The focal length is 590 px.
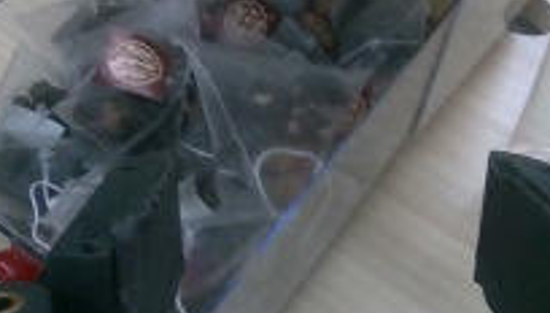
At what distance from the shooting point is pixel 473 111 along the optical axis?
0.881ft

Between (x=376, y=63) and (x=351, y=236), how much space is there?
2.53 inches

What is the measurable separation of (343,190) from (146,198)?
108 mm

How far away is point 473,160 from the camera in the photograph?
0.25m

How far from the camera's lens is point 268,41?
197 mm

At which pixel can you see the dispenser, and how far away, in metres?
[341,31], 0.214 metres

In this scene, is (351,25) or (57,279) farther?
(351,25)

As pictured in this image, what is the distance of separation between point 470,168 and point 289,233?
124 millimetres

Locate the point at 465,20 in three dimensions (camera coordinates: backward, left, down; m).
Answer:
(-0.193, -0.063, -0.045)

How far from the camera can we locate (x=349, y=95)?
19.1 cm

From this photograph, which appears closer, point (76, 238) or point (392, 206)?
point (76, 238)

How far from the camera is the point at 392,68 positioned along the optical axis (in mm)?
201

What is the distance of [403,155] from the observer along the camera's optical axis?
0.25 m

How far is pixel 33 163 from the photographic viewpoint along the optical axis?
18.1 cm

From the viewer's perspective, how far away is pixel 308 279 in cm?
20.6

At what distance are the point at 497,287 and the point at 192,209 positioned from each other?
9.3cm

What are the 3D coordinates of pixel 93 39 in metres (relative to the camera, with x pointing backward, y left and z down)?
(-0.188, 0.058, -0.038)

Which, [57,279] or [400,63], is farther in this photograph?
[400,63]
